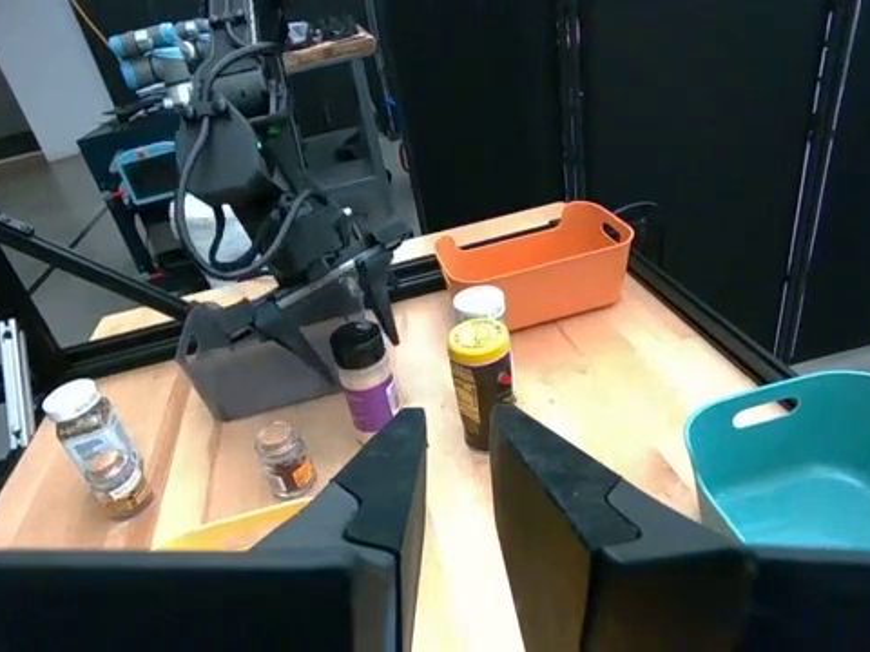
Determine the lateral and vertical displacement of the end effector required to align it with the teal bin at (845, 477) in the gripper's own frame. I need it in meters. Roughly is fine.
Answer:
Right: 0.29 meters, then down: 0.18 meters
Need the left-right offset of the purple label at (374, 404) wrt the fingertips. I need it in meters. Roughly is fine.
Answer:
Left: 0.03 meters
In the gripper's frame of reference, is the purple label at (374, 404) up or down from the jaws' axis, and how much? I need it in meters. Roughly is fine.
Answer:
Down: 0.18 meters
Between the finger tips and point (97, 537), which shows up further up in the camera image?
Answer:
The finger tips
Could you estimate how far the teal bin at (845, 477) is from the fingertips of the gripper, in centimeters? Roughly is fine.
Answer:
42 centimeters
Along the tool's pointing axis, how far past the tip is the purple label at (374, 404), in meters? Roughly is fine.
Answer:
0.35 meters
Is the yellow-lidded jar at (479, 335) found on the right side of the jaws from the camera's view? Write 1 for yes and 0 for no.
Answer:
1
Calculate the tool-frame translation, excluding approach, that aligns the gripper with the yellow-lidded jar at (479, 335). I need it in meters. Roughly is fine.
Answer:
Right: 0.05 meters, then down: 0.11 meters
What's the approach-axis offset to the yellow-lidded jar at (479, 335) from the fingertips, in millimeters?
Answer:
332 millimeters
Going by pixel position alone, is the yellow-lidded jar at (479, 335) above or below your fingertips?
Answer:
Above
